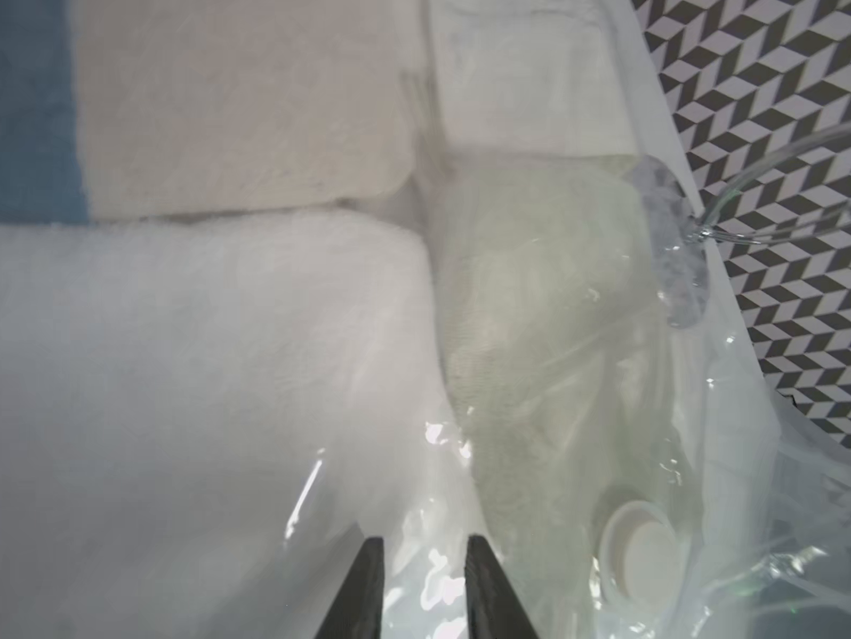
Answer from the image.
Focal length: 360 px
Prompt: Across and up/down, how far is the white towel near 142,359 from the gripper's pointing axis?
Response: It's 6.6 cm to the left and 4.1 cm up.

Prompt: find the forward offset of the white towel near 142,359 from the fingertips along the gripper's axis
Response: Looks like 1.6 cm.

